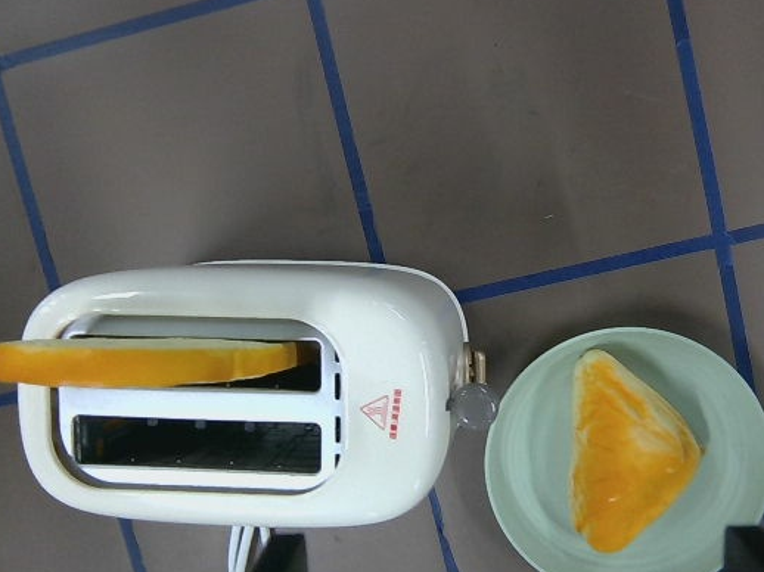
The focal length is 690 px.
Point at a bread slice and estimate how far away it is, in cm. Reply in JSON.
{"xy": [636, 459], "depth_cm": 44.8}
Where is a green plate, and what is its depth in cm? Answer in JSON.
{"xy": [679, 553], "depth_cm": 49.8}
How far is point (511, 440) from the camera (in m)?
0.496
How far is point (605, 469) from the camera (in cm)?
45.4
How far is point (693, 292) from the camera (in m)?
0.482
